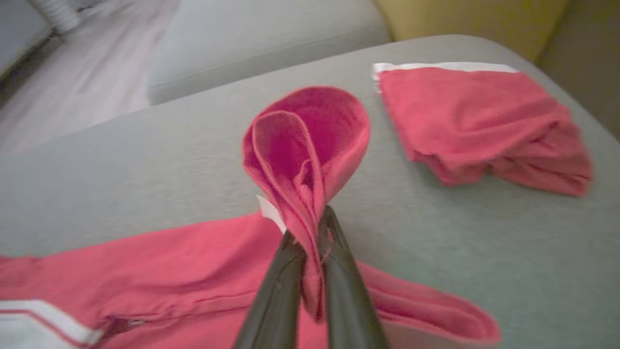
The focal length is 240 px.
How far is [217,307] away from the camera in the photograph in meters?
0.17

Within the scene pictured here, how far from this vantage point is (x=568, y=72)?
0.45m

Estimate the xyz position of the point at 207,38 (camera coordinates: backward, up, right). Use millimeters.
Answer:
(-507, 336, -223)

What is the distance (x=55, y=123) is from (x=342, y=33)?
1656 mm

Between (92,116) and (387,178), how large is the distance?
1.58m

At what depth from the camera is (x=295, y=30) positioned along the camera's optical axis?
469mm

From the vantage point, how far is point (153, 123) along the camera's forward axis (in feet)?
1.08

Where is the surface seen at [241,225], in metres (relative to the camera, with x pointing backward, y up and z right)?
(-0.198, -0.027, -0.057)

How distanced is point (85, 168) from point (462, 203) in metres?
0.43

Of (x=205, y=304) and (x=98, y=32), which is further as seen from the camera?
(x=98, y=32)

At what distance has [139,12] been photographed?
79.91 inches

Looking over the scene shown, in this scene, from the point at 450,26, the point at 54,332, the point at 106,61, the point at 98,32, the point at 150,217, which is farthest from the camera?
the point at 98,32

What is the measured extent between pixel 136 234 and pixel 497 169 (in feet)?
1.07

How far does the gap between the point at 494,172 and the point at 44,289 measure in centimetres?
40.2

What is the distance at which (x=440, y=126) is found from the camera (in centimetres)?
17.7

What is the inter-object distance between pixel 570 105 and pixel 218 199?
38.8 cm

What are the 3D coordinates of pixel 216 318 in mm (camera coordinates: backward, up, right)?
(-169, -89, -67)

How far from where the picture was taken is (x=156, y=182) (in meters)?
0.26

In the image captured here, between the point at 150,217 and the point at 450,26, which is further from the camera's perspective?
the point at 450,26

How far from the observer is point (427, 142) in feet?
0.58

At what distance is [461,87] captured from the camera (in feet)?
0.67

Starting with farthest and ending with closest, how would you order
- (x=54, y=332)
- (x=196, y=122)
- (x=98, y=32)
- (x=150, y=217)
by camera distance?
(x=98, y=32), (x=196, y=122), (x=150, y=217), (x=54, y=332)

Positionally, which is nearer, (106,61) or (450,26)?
(450,26)
